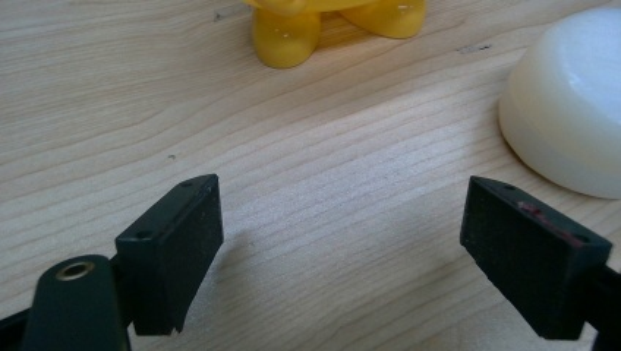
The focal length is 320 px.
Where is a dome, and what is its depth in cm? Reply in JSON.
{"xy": [569, 103], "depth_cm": 9.9}
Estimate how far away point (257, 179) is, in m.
0.12
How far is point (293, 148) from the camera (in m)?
0.13
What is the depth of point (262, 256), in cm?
10.6
